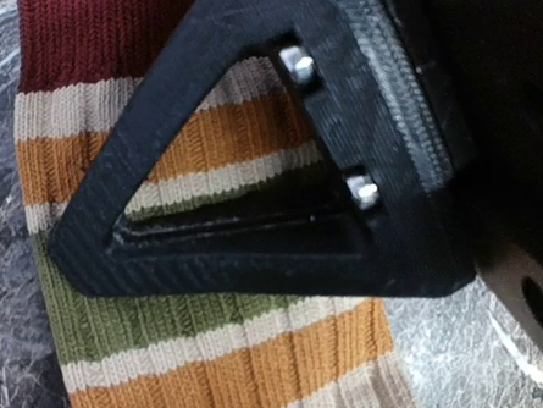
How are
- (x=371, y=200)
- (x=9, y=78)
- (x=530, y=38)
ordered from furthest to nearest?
1. (x=9, y=78)
2. (x=371, y=200)
3. (x=530, y=38)

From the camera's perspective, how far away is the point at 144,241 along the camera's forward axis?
76 millimetres

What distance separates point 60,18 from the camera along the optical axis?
8.2 cm

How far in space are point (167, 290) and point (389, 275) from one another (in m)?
0.040

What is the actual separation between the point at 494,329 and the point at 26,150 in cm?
14.6

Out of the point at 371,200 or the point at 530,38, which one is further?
the point at 371,200

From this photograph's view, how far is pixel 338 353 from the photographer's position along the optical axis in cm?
9.7

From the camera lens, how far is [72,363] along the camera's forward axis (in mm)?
80

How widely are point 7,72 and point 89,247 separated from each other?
7.2 cm

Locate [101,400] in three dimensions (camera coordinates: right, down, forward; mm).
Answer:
(-37, 42, 80)

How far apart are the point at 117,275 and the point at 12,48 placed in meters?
0.086

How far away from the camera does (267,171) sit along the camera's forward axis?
0.100 metres

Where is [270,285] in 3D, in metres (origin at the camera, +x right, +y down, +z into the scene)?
(0.000, 0.014, 0.071)

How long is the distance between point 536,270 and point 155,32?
9.0 centimetres

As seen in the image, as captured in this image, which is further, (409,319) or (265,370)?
(409,319)

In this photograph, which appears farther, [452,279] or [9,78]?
[9,78]

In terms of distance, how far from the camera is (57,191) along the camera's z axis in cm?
8.9

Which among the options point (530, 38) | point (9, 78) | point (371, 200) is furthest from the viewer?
point (9, 78)

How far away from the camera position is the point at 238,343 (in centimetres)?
9.1

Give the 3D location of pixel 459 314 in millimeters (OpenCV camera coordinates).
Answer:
(59, 34, 118)

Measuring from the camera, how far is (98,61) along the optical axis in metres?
0.090

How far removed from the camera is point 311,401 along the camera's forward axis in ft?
0.303

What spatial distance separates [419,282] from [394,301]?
0.053 metres
